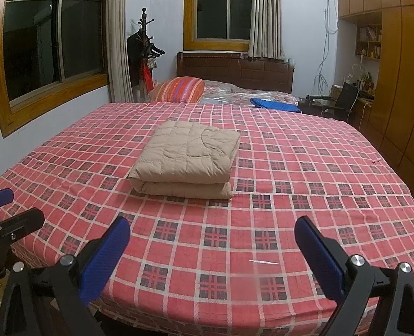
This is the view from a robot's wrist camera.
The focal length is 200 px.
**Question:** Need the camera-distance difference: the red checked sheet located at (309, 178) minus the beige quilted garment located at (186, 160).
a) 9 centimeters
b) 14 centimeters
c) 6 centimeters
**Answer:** a

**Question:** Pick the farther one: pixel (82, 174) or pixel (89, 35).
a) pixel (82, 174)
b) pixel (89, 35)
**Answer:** b

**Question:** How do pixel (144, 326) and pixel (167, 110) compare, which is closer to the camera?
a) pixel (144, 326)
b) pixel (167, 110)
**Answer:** a

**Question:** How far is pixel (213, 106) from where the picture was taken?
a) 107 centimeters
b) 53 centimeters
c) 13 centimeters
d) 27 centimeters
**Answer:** a

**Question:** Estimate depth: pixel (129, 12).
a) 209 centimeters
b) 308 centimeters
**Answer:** a

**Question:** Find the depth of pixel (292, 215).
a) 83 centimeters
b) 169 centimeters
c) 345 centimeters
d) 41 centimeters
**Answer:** d

